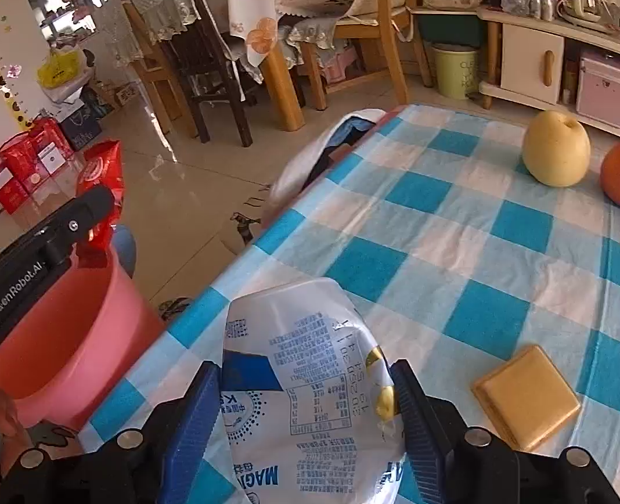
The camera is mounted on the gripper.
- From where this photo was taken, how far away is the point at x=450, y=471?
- Somewhere near 0.063m.
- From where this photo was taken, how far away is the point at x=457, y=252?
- Somewhere near 0.288m.
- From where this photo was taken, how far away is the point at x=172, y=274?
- Somewhere near 1.063m.
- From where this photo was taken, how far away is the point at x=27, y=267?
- Somewhere near 0.097m.
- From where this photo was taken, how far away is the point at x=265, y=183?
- Somewhere near 1.265m.
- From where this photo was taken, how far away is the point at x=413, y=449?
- Somewhere near 0.083m.
